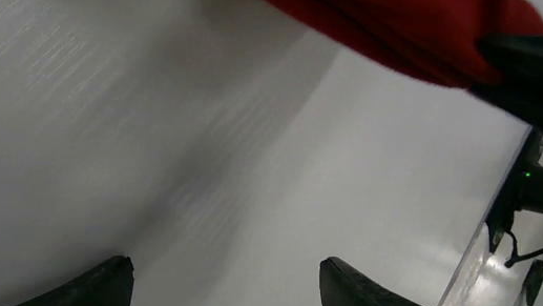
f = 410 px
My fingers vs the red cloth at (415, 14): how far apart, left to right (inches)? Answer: To be in line with the red cloth at (415, 14), the fingertips should slide 2.0 inches to the right.
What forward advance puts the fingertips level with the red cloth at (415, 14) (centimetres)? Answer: To be level with the red cloth at (415, 14), the gripper must still advance 2.2 centimetres.
